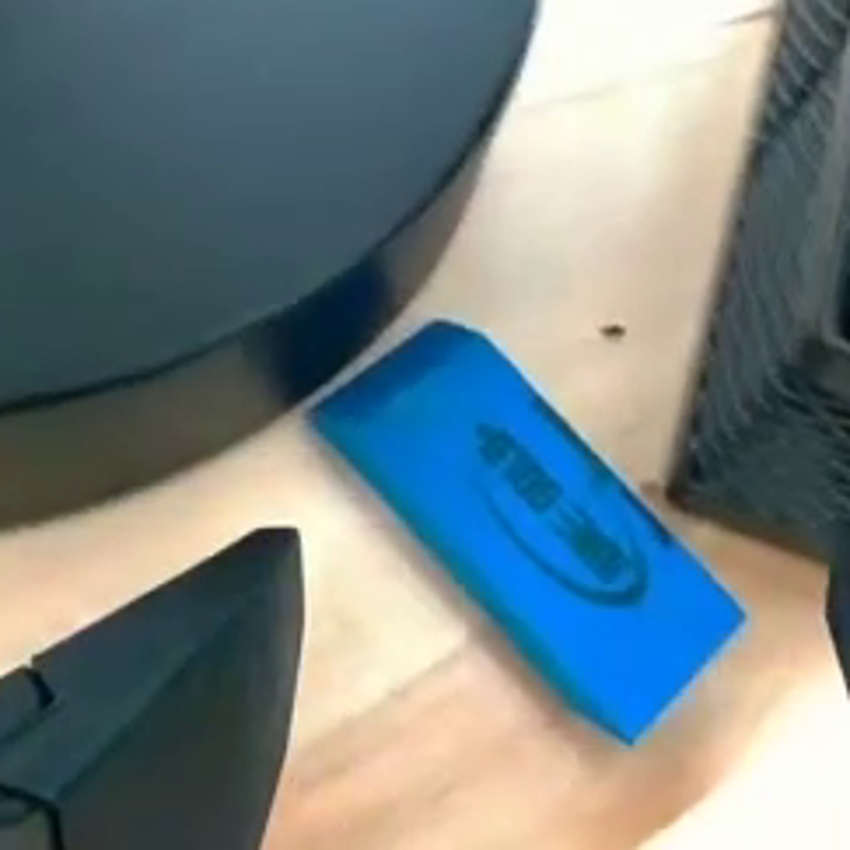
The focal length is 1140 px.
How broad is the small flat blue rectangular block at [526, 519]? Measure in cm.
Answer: 2.1 cm.
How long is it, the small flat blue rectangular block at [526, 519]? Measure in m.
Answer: 0.048 m.
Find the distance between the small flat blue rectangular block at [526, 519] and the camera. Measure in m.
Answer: 0.120 m.
